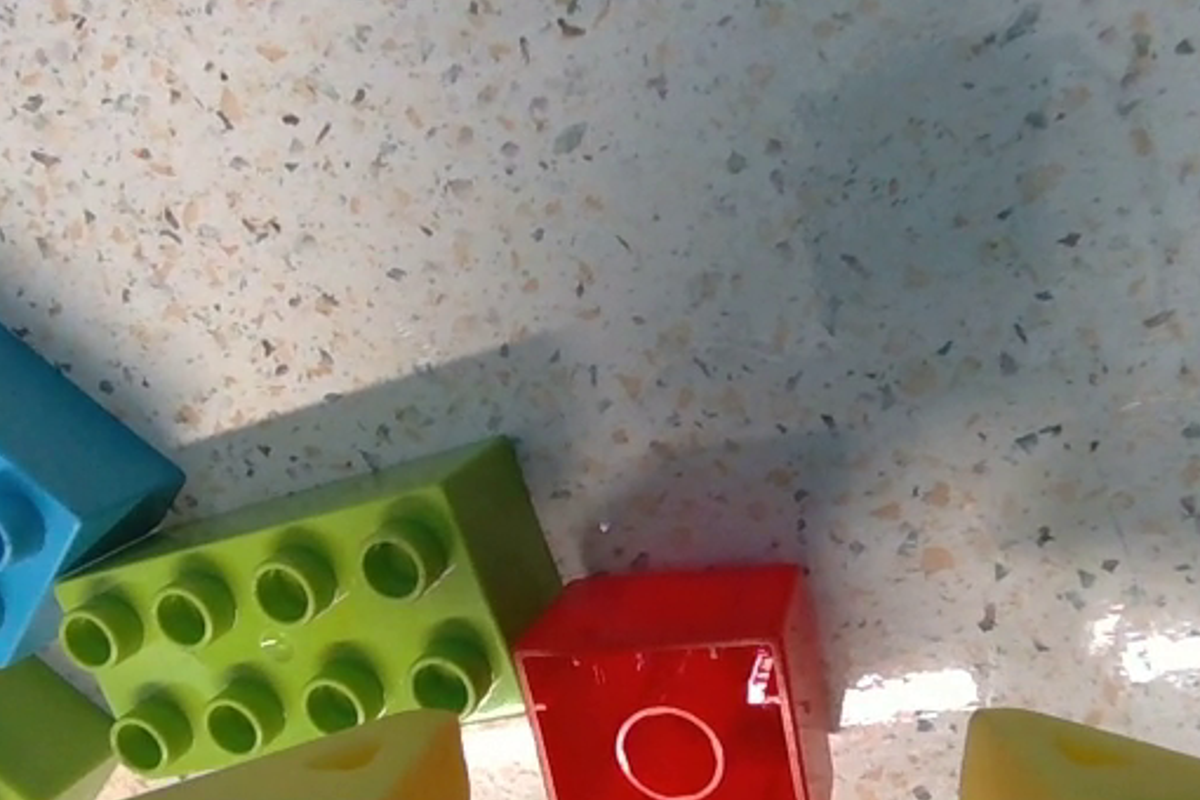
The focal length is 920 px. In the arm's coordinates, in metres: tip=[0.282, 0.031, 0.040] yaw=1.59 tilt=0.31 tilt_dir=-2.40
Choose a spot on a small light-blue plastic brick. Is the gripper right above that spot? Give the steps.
Small light-blue plastic brick: pixel (52, 483)
Where the gripper would land: (737, 677)
Offset right in the picture ≈ -0.094 m
Offset up in the picture ≈ 0.019 m
Picture right, in the arm's axes = (cos(yaw), sin(yaw)) = (cos(1.59), sin(1.59)) = (-0.019, 1.000)
Picture up, in the arm's axes = (-sin(yaw), cos(yaw)) = (-1.000, -0.019)
Move = offset right * picture right + offset up * picture up = -0.094 * (-0.019, 1.000) + 0.019 * (-1.000, -0.019) = (-0.017, -0.094) m
New position = tip + move = (0.282, 0.031) + (-0.017, -0.094) = (0.265, -0.063) m
Length of the move = sqrt((-0.017)^2 + (-0.094)^2) = 0.096 m
Lined up (within 0.02 m)? 0.096 >= 0.02, so no
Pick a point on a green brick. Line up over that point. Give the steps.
Green brick: pixel (252, 631)
Where the gripper would land: (737, 677)
Offset right in the picture ≈ -0.064 m
Offset up in the picture ≈ 0.001 m
Picture right, in the arm's axes = (cos(yaw), sin(yaw)) = (cos(1.59), sin(1.59)) = (-0.019, 1.000)
Picture up, in the arm's axes = (-sin(yaw), cos(yaw)) = (-1.000, -0.019)
Move = offset right * picture right + offset up * picture up = -0.064 * (-0.019, 1.000) + 0.001 * (-1.000, -0.019) = (0.000, -0.064) m
New position = tip + move = (0.282, 0.031) + (0.000, -0.064) = (0.282, -0.033) m
Length of the move = sqrt(0.000^2 + (-0.064)^2) = 0.064 m
Lined up before moving (within 0.02 m)? 0.064 >= 0.02, so no
